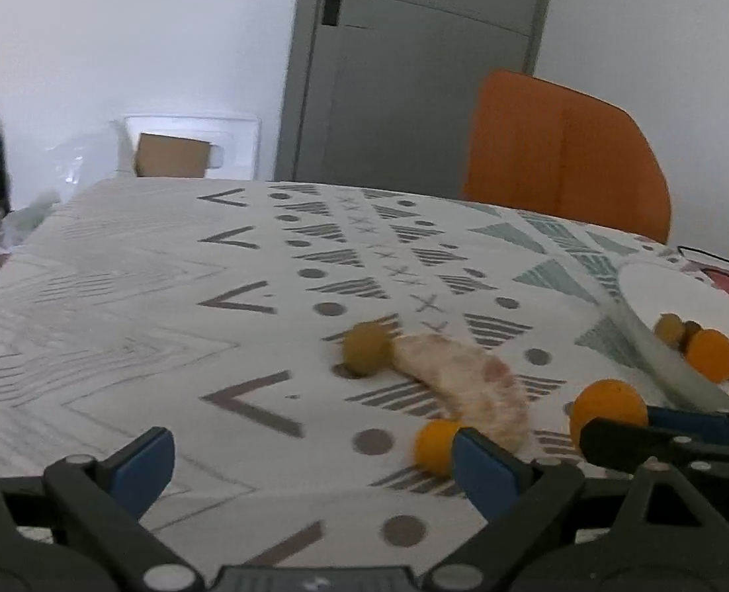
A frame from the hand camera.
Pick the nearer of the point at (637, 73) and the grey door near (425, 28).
the point at (637, 73)
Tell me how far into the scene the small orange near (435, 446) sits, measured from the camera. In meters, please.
0.199 m
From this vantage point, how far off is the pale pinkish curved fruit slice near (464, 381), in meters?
0.241 m
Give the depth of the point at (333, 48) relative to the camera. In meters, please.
1.462 m
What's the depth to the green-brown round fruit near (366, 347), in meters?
0.244 m
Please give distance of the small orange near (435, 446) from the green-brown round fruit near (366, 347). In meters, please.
0.065 m
